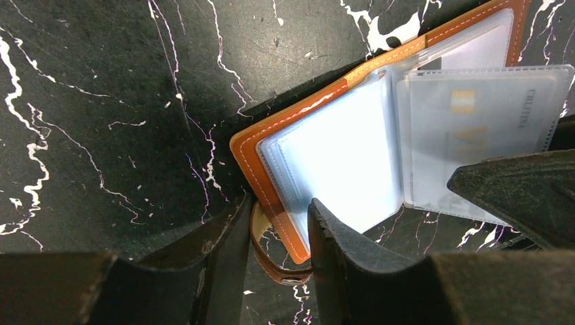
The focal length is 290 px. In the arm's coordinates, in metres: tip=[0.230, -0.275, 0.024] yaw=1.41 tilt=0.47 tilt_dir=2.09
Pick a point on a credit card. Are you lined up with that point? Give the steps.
Credit card: at (474, 115)
Going straight down, the gripper lands at: (277, 200)
Gap right in the picture ≈ 0.078 m
Gap up in the picture ≈ 0.047 m
Picture right, in the arm's axes = (cos(yaw), sin(yaw)) = (cos(1.41), sin(1.41)) = (0.160, 0.987)
Picture up, in the arm's axes = (-sin(yaw), cos(yaw)) = (-0.987, 0.160)
Move = gap right * picture right + gap up * picture up = 0.078 * (0.160, 0.987) + 0.047 * (-0.987, 0.160) = (-0.034, 0.085) m
New position = tip + move = (0.230, -0.275) + (-0.034, 0.085) = (0.196, -0.190) m
Length of the move = sqrt((-0.034)^2 + 0.085^2) = 0.092 m
Lined up (within 0.02 m)? 0.092 >= 0.02, so no
